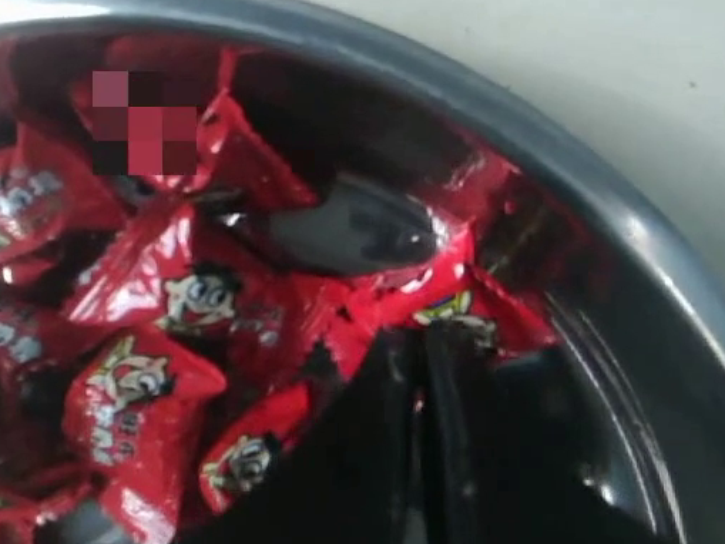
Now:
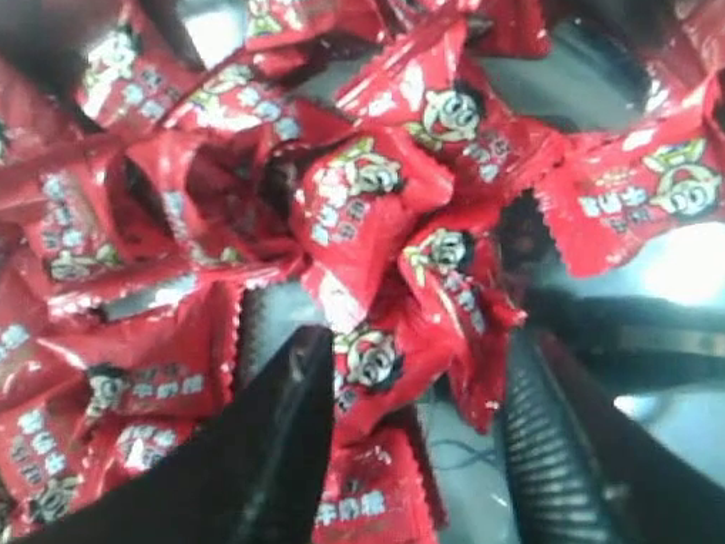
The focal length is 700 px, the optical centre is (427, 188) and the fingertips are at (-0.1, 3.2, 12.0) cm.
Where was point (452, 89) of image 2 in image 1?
[192, 273]
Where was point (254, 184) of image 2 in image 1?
[7, 416]
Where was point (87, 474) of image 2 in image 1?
out of view
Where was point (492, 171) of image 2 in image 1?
[272, 337]
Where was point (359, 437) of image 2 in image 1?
out of view
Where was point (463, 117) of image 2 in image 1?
[214, 298]
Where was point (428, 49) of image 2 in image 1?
[155, 239]
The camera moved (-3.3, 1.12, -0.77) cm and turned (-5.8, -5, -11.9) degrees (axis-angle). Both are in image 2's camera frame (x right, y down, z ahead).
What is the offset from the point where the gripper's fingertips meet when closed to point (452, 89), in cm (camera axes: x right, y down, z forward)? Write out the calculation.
Match in image 1: (192, 273)
Lens distortion: small
With the camera's turn undone = (192, 273) rotated by (5.8, 5, 11.9) degrees = (254, 158)
Parallax in x = 254 − 452 = -198 px
Pixels from centre = 254 − 427 = -173 px
Depth = (focal length × move right − pixels from centre × move ahead) / parallax = (700 × (-3.3) − (-173) × (-0.77)) / (-198) = (-2310 − 133.21) / (-198) = -2443.21 / (-198) = 12.3 cm
Right of the camera = (x − centre x) × depth / focal length = (452 − 427) × 12.3 / 700 = 0.4 cm
Down from the camera = (y − centre y) × depth / focal length = (89 − 188) × 12.3 / 700 = -1.7 cm
From the fingertips = (right, down, depth) − fingertips = (0.4, -1.7, 12.3) − (-0.1, 3.2, 12.0) = (0.5, -4.9, 0.3) cm
Between the fingers? no
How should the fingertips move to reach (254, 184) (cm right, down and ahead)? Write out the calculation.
Match in image 1: (7, 416)
Lens distortion: small
With the camera's turn undone = (7, 416) rotated by (5.8, 5, 11.9) degrees = (66, 253)
Parallax in x = 66 − 254 = -188 px
Pixels from centre = 66 − 427 = -361 px
Depth = (focal length × move right − pixels from centre × move ahead) / parallax = (700 × (-3.3) − (-361) × (-0.77)) / (-188) = (-2310 − 277.97) / (-188) = -2587.97 / (-188) = 13.8 cm
Right of the camera = (x − centre x) × depth / focal length = (254 − 427) × 13.8 / 700 = -3.4 cm
Down from the camera = (y − centre y) × depth / focal length = (184 − 188) × 13.8 / 700 = -0.1 cm
From the fingertips = (right, down, depth) − fingertips = (-3.4, -0.1, 13.8) − (-0.1, 3.2, 12.0) = (-3.3, -3.3, 1.8) cm
Between the fingers? no
